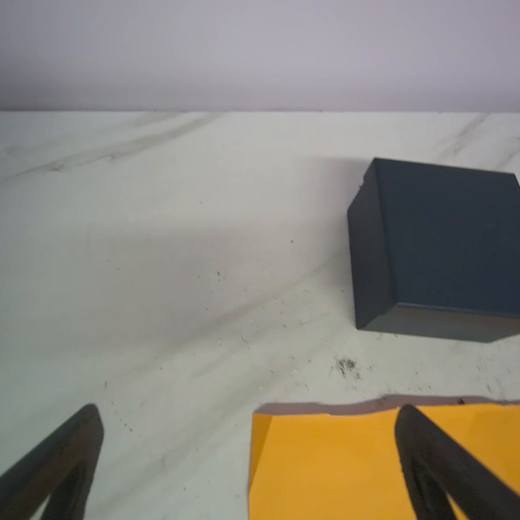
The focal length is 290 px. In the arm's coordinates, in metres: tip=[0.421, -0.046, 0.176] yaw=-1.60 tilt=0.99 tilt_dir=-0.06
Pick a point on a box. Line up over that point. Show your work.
Box: pixel (454, 271)
Going straight down, the gripper lands at: (240, 434)
Gap right in the picture ~ 0.155 m
Gap up in the picture ~ 0.095 m
Picture right, in the arm's axes = (cos(yaw), sin(yaw)) = (cos(-1.60), sin(-1.60)) = (-0.029, -1.000)
Picture up, in the arm's axes = (-sin(yaw), cos(yaw)) = (1.000, -0.029)
Move = gap right * picture right + gap up * picture up = 0.155 * (-0.029, -1.000) + 0.095 * (1.000, -0.029) = (0.091, -0.158) m
Target = tip + move = (0.421, -0.046) + (0.091, -0.158) = (0.512, -0.204) m
Length of the move = sqrt(0.091**2 + (-0.158)**2) = 0.182 m
Lined up before moving (within 0.02 m)? 0.182 >= 0.02, so no
